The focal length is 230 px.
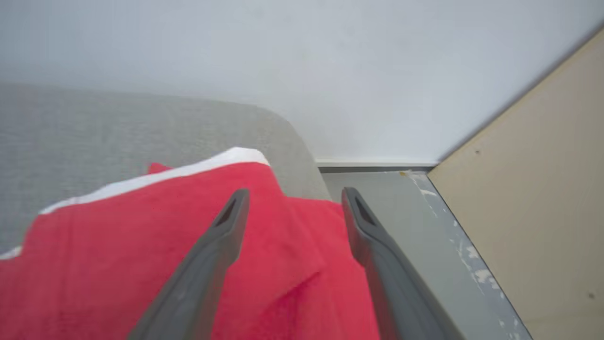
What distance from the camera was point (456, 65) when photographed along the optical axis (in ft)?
1.689

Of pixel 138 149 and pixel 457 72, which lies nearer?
pixel 138 149

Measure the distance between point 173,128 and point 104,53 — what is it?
204mm

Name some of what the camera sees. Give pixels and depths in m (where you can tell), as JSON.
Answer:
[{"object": "garment", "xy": [141, 245]}, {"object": "tan panel", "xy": [528, 189], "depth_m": 0.617}]

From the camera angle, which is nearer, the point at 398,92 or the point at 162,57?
the point at 162,57

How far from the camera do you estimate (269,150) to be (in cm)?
29.7

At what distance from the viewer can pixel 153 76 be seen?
1.186 ft

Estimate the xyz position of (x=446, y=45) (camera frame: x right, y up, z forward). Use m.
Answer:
(0.295, 0.289, 0.464)

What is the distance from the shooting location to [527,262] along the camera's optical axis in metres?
0.607

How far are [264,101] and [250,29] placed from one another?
12.8 cm

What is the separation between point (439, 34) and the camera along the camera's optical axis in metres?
0.441

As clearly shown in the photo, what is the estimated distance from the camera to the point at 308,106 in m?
0.497

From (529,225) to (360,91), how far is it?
1.958 ft

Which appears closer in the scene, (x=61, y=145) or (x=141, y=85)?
(x=61, y=145)

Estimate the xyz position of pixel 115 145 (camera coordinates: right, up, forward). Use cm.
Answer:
(-17.0, 3.7, 20.6)

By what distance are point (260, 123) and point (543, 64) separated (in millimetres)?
787

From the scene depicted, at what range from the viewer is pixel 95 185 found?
6.99 inches

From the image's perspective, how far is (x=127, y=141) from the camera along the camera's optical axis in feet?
0.699
